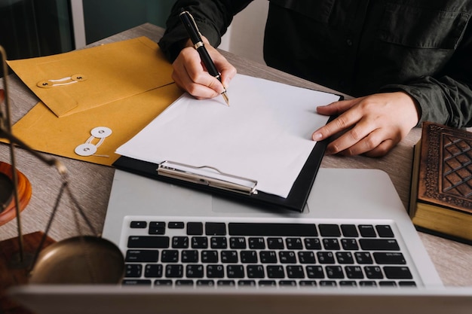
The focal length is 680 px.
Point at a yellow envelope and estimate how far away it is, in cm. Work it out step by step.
Position in the image: (90, 120)
Opposite edges: (24, 141), (181, 94)
Size in pixels = sqrt((181 - 24)^2 + (141 - 94)^2) = 164 px
Actual size ≈ 19.5 cm
Depth = focal length * actual size / size in pixels = 680 * 19.5 / 164 = 80.9 cm
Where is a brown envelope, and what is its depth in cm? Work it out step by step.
Position in the image: (94, 97)
Opposite edges: (13, 126), (171, 70)
Size in pixels = sqrt((171 - 13)^2 + (126 - 70)^2) = 168 px
Actual size ≈ 21.5 cm
Depth = focal length * actual size / size in pixels = 680 * 21.5 / 168 = 87.0 cm
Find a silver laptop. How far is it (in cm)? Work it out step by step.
Position in the image: (268, 239)
Opposite edges: (105, 232), (421, 243)
Size in pixels = sqrt((421 - 105)^2 + (243 - 232)^2) = 316 px
Actual size ≈ 31.4 cm
Depth = focal length * actual size / size in pixels = 680 * 31.4 / 316 = 67.6 cm
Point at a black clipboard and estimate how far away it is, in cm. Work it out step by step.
Position in the image: (247, 198)
Opposite edges: (113, 165), (312, 184)
Size in pixels = sqrt((312 - 113)^2 + (184 - 165)^2) = 200 px
Actual size ≈ 21.3 cm
Depth = focal length * actual size / size in pixels = 680 * 21.3 / 200 = 72.4 cm
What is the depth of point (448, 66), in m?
1.03
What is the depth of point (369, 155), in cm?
81.2
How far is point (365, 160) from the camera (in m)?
0.81
